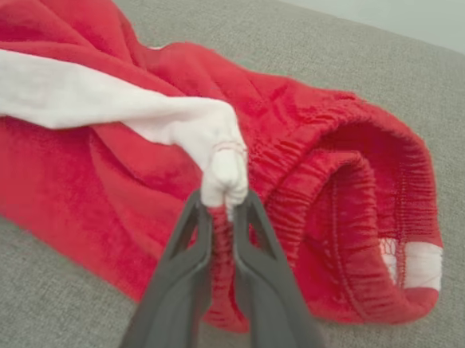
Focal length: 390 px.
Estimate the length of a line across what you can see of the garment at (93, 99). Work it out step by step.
Real size ≈ 10.3 cm
Edges: (36, 235), (127, 21)
Size in the image = √((127 − 36)² + (235 − 21)²) = 233 px
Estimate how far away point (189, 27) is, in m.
0.272
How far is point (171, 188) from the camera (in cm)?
12.2
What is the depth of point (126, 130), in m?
0.129
